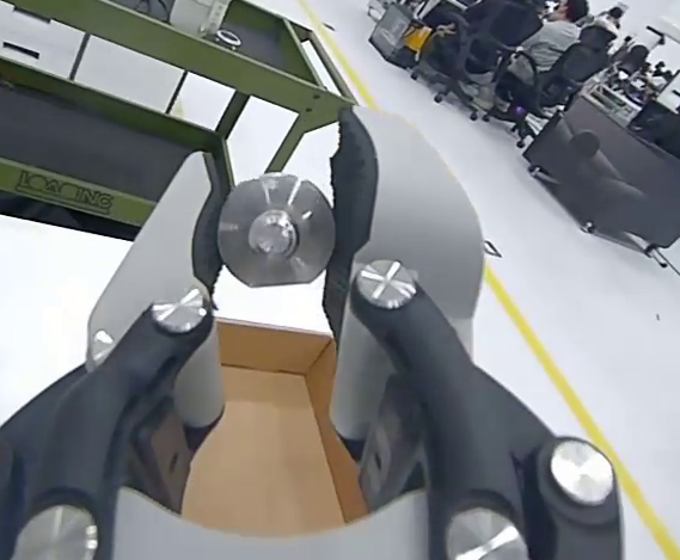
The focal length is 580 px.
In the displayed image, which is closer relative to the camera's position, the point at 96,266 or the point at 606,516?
the point at 606,516

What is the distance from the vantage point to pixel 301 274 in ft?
0.378

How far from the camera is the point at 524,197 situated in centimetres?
362.9

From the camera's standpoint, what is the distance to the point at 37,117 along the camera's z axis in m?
1.038

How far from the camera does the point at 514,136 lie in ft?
15.467

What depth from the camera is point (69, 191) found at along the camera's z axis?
0.919m

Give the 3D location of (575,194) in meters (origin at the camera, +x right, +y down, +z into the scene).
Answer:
(1.578, -0.575, 3.918)

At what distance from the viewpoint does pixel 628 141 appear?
369.0 centimetres

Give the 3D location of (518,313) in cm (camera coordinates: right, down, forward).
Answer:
(70.6, 12.8, 242.3)

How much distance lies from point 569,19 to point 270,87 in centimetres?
478.5

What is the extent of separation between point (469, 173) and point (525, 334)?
1362 millimetres

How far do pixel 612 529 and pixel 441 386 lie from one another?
0.024 m

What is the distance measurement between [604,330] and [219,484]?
258.2cm

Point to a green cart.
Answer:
[67, 79]

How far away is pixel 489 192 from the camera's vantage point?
131.88 inches

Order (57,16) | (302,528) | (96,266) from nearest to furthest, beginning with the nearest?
(302,528)
(96,266)
(57,16)

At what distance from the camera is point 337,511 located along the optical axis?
0.592m

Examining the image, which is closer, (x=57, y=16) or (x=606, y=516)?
(x=606, y=516)
